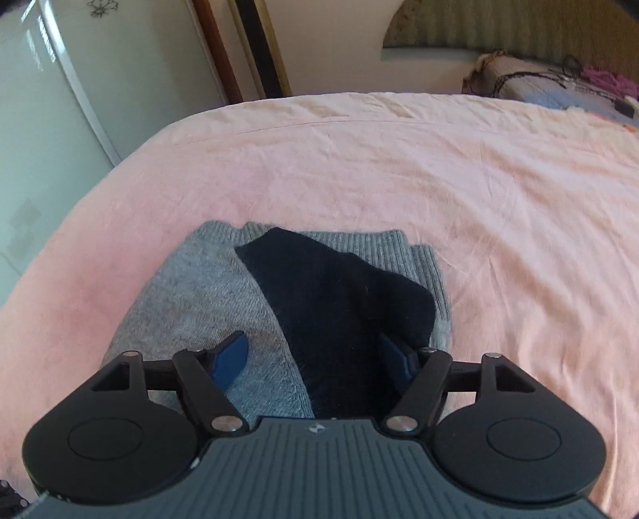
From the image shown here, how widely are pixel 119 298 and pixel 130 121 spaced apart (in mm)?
836

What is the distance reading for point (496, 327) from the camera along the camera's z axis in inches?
5.94

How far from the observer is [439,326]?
0.150 metres

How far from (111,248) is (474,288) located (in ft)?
1.275

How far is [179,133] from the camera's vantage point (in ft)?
1.738

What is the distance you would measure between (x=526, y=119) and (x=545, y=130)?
0.039 m

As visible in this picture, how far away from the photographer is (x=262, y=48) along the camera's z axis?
0.844 m

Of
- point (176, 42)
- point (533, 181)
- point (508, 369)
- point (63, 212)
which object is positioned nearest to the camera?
point (508, 369)

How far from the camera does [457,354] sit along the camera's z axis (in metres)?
0.149

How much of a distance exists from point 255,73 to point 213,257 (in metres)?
1.052

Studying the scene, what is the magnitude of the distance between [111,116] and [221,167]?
0.697 meters

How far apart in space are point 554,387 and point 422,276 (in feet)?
0.356

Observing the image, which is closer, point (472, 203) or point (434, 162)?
point (472, 203)

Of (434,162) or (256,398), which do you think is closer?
(256,398)

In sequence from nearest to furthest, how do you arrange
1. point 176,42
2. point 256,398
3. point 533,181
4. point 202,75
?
point 256,398
point 533,181
point 176,42
point 202,75

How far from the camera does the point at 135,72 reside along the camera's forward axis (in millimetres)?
719

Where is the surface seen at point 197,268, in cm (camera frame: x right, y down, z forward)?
(-7.9, -0.1, 18.9)

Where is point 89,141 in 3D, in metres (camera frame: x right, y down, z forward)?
(-0.657, -0.373, 0.621)

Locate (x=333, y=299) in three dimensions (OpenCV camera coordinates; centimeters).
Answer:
(0.9, 1.6, 16.4)

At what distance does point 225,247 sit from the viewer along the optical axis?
0.667ft

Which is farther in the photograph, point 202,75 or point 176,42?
point 202,75

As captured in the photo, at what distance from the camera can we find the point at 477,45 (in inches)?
29.70

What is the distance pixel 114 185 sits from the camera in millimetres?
457
